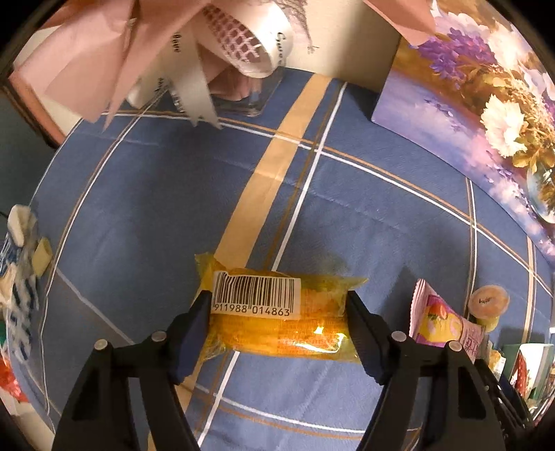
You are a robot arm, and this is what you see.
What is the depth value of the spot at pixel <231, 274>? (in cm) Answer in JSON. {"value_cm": 11.0}
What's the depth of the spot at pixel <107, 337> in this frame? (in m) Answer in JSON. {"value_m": 0.130}
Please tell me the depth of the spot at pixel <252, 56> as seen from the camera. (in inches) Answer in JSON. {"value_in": 3.3}
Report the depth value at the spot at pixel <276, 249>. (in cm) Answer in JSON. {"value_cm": 15.7}
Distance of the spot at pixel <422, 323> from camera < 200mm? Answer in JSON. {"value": true}
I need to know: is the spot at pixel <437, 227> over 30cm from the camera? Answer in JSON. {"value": false}
